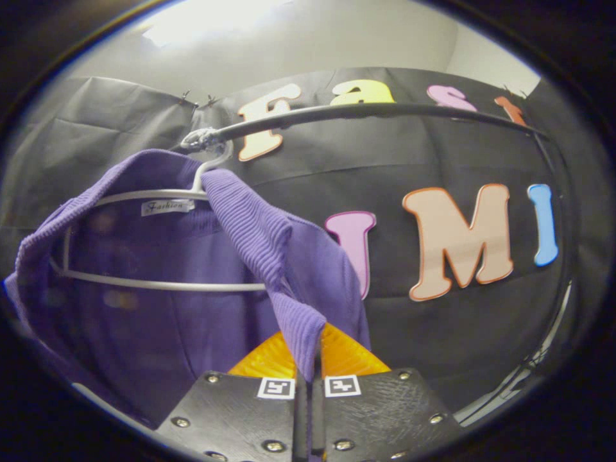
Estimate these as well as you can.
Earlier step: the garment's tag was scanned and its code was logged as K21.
I'd like the distance from the camera to the rail at 369,110. (in centimeters) Answer in JSON.

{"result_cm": 17.0}

How far into the scene is the point at 441,196, counting from the camera, in centimeters? Answer in JSON.

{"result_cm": 40.6}

So how far away from us is the point at 197,143 in this picture, in centimeters? Answer in JSON.

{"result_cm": 18.2}

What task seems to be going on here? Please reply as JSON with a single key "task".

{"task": "handling a purple garment on a white hanger that hangs from a rail"}

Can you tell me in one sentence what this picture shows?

A gripper with black plates and orange-yellow fingertips is at a purple garment on a white hanger, which hangs from a dark rail in front of a black backdrop with colourful letters.

In terms of distance from the camera, does the point at 337,151 exceed the point at 302,122? Answer in JSON.

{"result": true}

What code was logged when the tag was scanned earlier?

K21

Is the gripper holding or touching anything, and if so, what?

It appears to be gripping the edge of the purple garment between its fingers.

